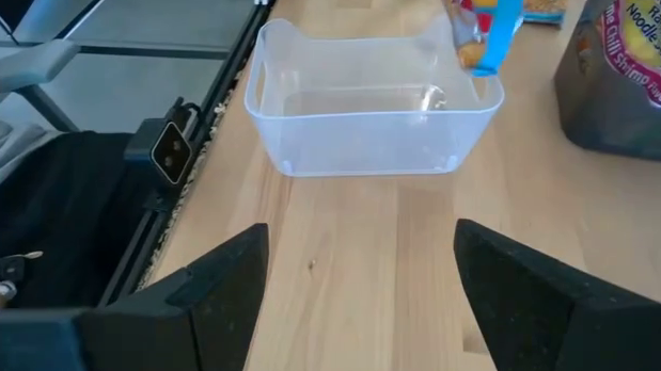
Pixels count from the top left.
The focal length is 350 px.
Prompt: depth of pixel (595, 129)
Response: about 31.2 centimetres

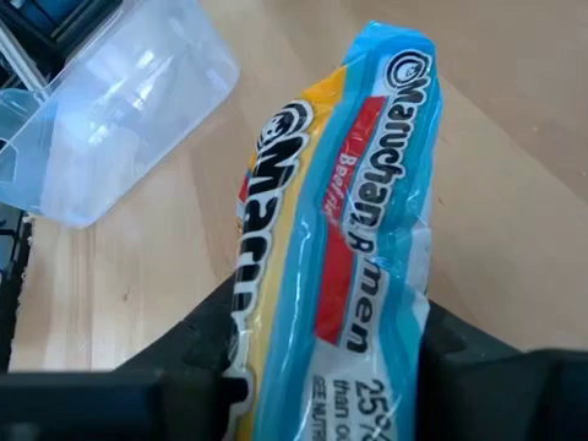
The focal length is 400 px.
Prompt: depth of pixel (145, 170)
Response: about 27.0 centimetres

